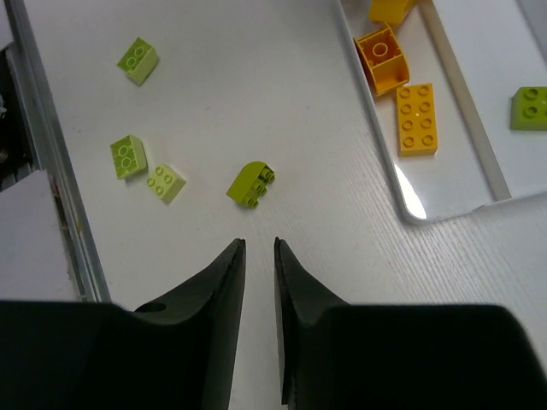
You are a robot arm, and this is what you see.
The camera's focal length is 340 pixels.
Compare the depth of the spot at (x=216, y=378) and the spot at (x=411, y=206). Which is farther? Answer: The spot at (x=411, y=206).
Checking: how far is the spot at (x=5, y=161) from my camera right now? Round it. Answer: 0.47 meters.
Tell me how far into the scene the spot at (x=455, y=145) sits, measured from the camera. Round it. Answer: 0.31 meters.
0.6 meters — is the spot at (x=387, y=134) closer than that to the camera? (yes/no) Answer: Yes.
